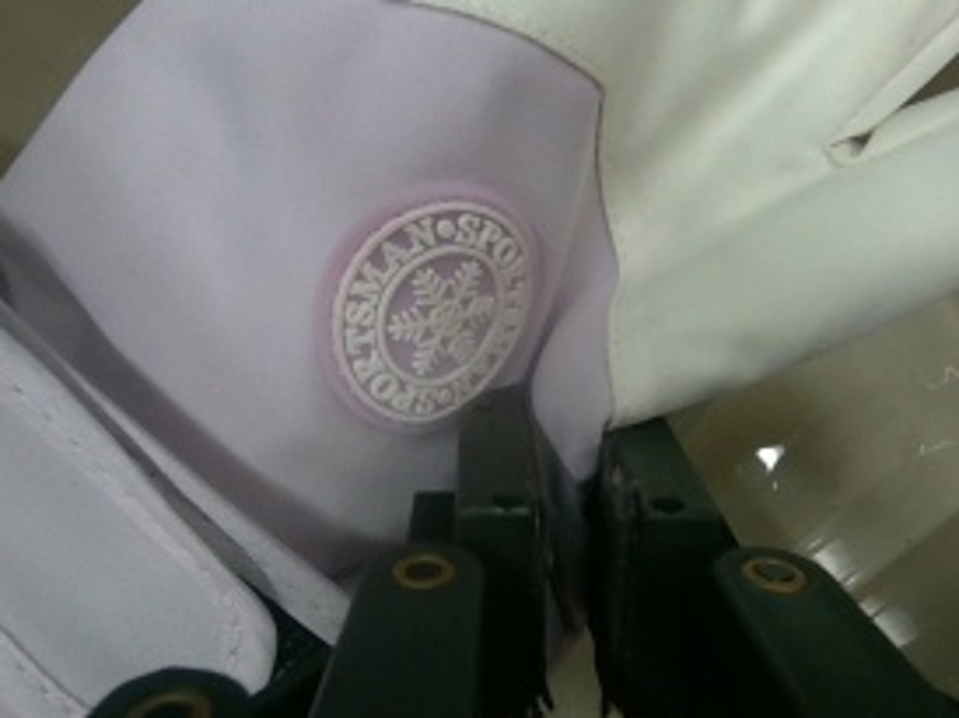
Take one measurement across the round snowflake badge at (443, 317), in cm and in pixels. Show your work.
True size ≈ 2.2 cm
Edges: (368, 242), (499, 373)
Size in pixels = √((499 - 368)² + (373 - 242)²) = 185 px
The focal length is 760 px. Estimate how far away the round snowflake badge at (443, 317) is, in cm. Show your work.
Depth = focal length · true size / size in pixels = 760 · 2.2 / 185 = 9.0 cm
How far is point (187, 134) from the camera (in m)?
0.083
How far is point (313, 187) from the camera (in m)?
0.084
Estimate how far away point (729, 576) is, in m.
0.070
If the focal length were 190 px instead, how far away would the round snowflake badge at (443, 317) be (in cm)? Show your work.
Depth = focal length · true size / size in pixels = 190 · 2.2 / 185 = 2.3 cm
